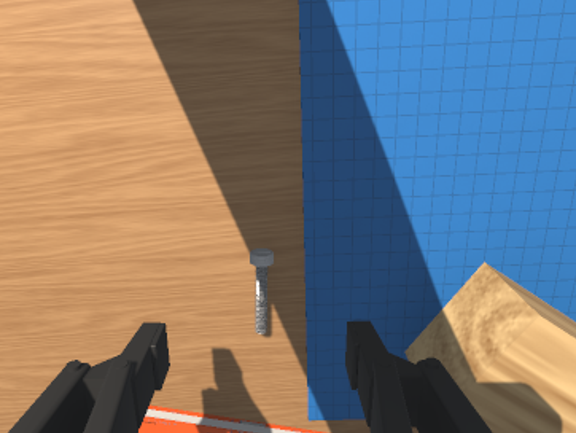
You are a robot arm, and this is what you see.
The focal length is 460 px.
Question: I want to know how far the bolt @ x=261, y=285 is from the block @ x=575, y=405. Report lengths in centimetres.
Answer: ~14 centimetres

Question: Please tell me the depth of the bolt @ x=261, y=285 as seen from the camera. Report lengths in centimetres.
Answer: ~22 centimetres

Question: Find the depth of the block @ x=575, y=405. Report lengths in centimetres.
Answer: ~19 centimetres

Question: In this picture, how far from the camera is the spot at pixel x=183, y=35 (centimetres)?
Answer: ~19 centimetres

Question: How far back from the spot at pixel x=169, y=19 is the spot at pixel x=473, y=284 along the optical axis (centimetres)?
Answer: ~3 centimetres

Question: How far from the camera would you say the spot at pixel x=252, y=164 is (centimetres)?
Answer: ~21 centimetres

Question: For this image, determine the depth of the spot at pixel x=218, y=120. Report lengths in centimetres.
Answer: ~20 centimetres

